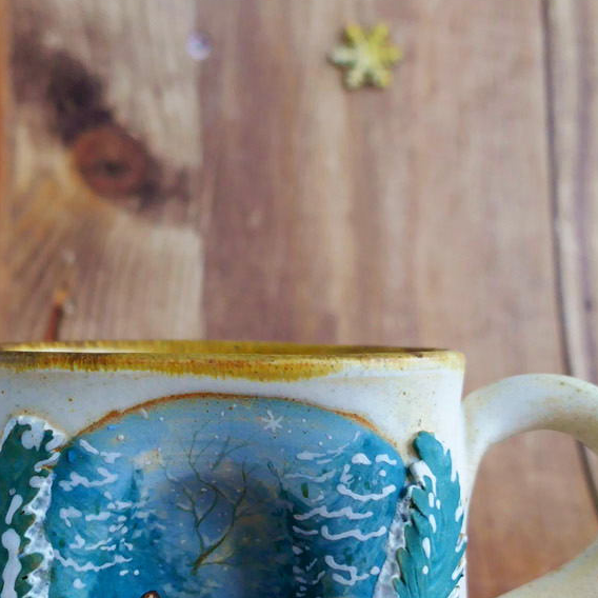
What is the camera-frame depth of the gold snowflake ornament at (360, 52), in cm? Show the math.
Opposite edges: (328, 56), (401, 56)
Physical size across the line of sight ≈ 3.2 cm
Size in pixels = 401 − 328 = 73 px
Focal length ≈ 1040 px
Depth = focal length × physical size / size in pixels = 1040 × 3.2 / 73 = 45.6 cm
